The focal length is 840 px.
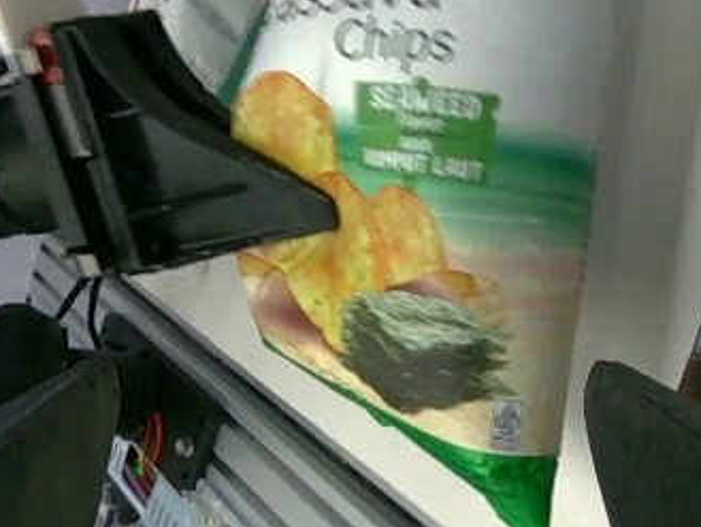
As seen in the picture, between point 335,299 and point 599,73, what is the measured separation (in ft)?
0.407

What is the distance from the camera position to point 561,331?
29.1cm

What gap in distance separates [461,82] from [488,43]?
0.050 feet

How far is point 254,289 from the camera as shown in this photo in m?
0.345

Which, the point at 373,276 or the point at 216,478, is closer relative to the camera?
the point at 373,276

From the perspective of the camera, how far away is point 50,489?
0.380 ft

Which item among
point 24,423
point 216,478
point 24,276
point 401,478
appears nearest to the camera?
point 24,423

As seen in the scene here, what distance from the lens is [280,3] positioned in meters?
0.317

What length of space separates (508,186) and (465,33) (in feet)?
0.170

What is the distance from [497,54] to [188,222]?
13.6 cm

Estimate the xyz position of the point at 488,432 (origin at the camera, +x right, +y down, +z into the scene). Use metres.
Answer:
(0.048, 0.058, 0.287)

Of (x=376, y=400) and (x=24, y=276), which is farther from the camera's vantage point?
(x=24, y=276)

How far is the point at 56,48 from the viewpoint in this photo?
301 millimetres

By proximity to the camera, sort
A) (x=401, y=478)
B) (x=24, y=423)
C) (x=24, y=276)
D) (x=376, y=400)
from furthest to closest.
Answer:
(x=24, y=276) → (x=401, y=478) → (x=376, y=400) → (x=24, y=423)

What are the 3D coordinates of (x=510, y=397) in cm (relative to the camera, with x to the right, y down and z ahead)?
(5.5, 4.6, 28.6)

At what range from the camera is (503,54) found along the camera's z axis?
0.889ft

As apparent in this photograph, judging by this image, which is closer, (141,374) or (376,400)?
(376,400)

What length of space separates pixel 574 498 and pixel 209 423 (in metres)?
0.283

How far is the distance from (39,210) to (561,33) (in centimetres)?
21.1

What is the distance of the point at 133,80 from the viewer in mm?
311

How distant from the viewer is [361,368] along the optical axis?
12.28 inches

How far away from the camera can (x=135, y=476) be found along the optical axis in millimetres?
645

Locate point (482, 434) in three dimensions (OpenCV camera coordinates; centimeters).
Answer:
(4.6, 5.9, 28.8)
